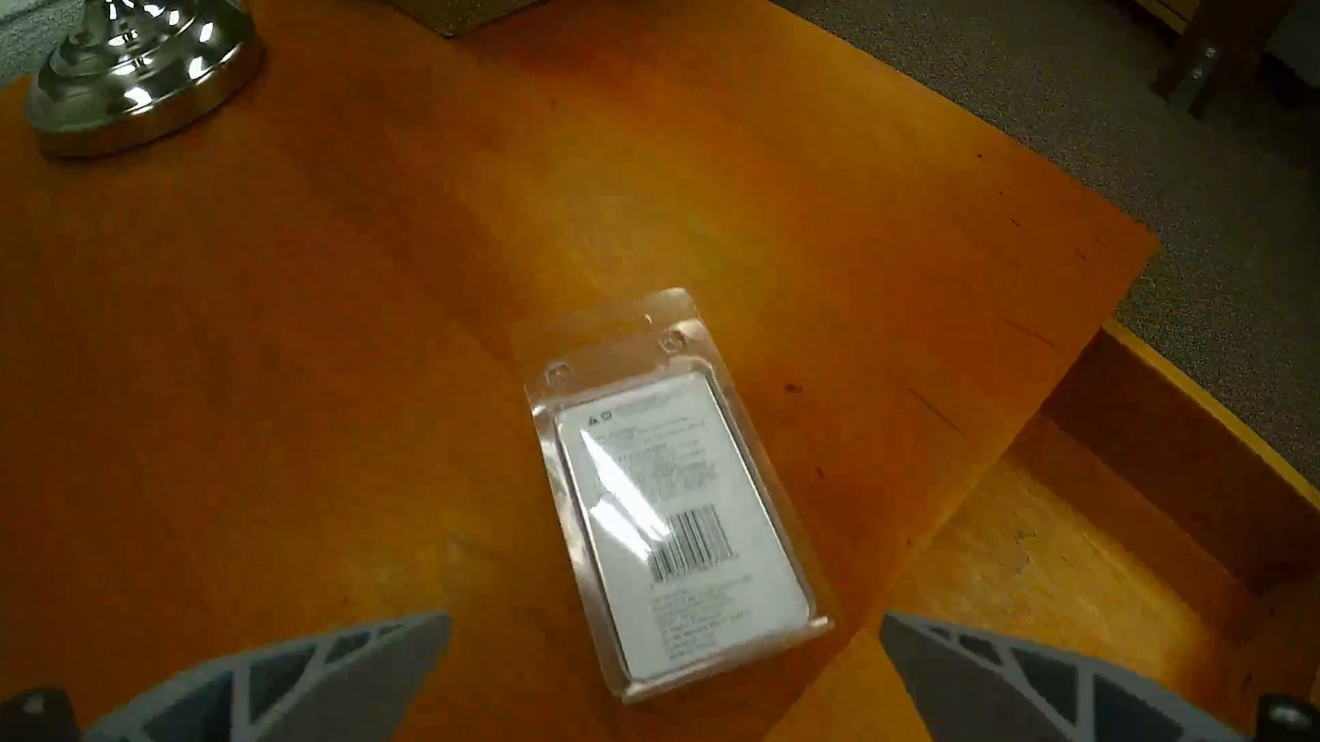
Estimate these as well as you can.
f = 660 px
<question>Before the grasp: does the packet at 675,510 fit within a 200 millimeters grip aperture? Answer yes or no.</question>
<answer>yes</answer>
